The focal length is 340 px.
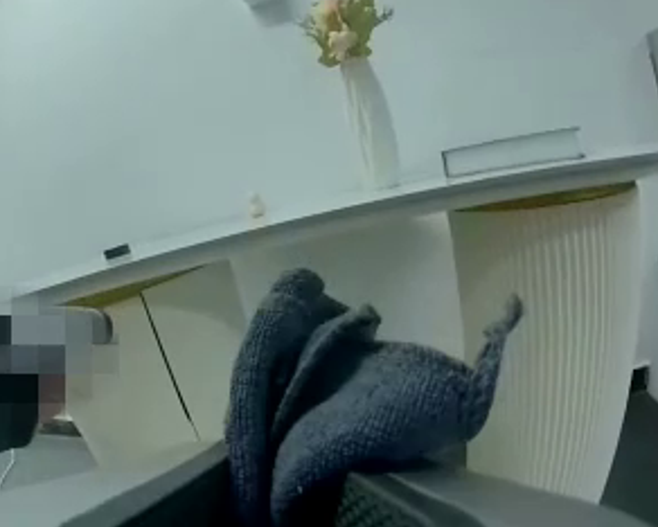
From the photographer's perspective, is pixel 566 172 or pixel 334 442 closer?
pixel 334 442

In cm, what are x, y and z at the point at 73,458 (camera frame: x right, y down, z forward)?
(-103.7, 81.9, 105.1)

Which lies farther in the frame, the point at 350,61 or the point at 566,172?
the point at 350,61

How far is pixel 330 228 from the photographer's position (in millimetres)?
346

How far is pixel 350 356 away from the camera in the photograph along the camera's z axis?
101mm

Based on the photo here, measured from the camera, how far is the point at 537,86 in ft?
2.402

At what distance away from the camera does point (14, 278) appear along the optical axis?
1003 mm

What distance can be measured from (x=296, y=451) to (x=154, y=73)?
1008 mm

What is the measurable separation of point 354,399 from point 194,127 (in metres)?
0.889

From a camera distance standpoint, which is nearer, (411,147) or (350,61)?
(350,61)

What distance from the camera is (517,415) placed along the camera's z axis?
47.5cm

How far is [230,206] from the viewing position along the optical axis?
84.9 centimetres

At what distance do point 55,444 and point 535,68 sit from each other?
7.160 ft

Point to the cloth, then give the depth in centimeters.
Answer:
(334, 402), 9.3 centimeters

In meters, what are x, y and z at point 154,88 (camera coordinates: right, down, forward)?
(-0.454, -0.481, 0.793)

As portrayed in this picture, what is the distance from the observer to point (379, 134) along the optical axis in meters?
0.484

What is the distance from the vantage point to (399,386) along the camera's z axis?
0.089 m

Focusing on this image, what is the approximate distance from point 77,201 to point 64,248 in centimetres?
18.4
